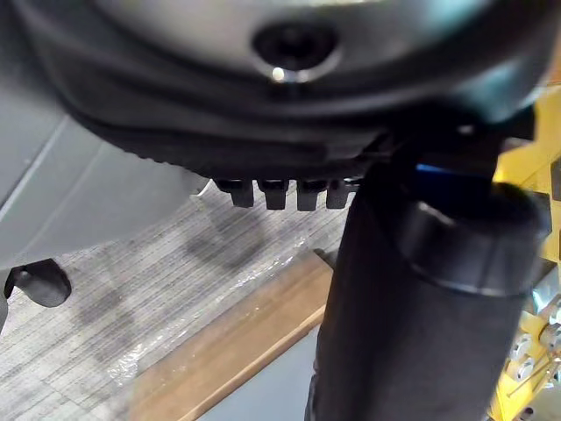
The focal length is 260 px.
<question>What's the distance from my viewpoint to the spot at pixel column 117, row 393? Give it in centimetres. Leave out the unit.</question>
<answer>70.3</answer>
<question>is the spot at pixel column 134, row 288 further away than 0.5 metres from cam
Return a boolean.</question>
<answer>true</answer>
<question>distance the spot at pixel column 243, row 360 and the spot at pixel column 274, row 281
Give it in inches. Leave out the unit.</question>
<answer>7.9</answer>
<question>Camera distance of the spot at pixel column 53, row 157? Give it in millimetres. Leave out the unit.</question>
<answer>77</answer>
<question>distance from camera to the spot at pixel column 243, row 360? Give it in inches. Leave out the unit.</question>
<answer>21.8</answer>
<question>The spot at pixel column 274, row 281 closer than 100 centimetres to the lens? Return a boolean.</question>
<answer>true</answer>
